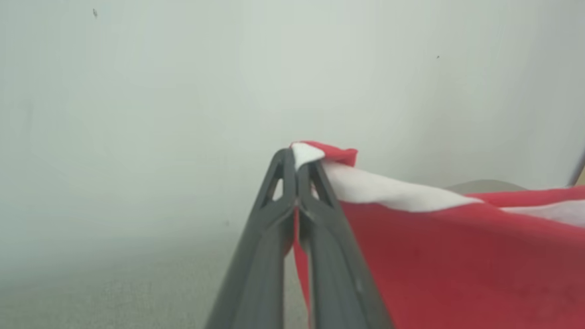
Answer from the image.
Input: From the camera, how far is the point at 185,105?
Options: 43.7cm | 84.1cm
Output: 43.7cm
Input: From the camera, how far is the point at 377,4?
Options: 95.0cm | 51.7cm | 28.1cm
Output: 51.7cm
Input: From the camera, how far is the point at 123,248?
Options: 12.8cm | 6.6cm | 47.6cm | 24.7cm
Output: 47.6cm
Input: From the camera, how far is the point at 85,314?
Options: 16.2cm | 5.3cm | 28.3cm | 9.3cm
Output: 28.3cm
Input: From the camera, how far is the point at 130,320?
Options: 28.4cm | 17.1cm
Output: 28.4cm
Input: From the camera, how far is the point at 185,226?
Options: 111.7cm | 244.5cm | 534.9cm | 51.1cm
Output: 51.1cm
